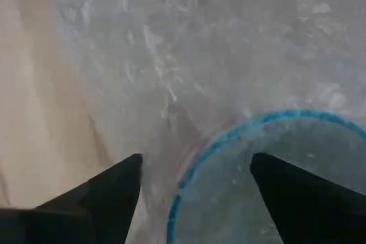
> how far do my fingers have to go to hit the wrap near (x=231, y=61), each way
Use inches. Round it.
right by 1 in, up by 2 in and forward by 3 in
